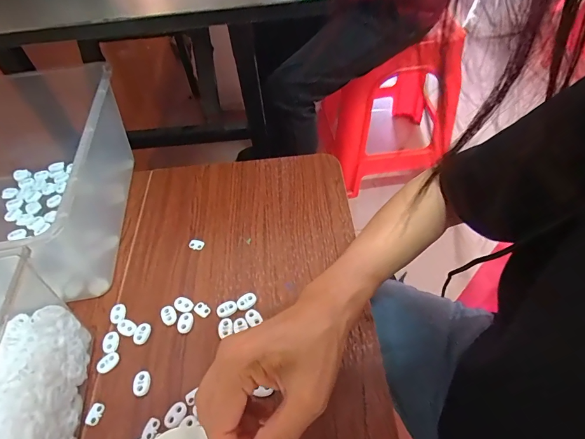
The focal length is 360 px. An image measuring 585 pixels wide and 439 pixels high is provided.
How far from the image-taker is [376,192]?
3.923 feet

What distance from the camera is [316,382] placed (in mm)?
232

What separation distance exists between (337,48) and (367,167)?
38.6 cm

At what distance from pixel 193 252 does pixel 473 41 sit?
881mm

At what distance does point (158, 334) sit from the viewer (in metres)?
0.388

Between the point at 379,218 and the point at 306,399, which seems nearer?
the point at 306,399

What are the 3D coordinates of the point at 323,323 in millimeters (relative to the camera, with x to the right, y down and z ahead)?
(22, 74, 255)

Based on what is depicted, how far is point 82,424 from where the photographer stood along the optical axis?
0.339m

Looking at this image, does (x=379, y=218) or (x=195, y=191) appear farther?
(x=195, y=191)

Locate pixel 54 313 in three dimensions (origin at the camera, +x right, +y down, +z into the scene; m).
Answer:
(-0.222, 0.088, 0.334)

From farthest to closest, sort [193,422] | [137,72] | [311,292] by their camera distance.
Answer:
[137,72], [193,422], [311,292]

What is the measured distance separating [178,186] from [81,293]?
0.186m

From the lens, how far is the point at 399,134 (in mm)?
1438

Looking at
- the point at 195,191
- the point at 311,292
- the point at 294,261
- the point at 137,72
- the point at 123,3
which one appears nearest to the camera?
the point at 311,292

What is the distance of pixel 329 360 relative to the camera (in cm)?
24.1

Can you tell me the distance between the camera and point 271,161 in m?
0.548

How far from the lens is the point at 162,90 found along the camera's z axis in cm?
144.0

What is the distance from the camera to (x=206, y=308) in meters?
0.403

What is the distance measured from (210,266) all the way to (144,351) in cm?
11.6

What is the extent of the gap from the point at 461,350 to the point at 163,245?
41.3 cm

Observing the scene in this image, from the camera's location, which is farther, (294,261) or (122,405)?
(294,261)

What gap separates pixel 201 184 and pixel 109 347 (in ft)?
0.789

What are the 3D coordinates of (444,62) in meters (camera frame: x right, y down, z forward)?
(0.388, -0.400, 0.914)
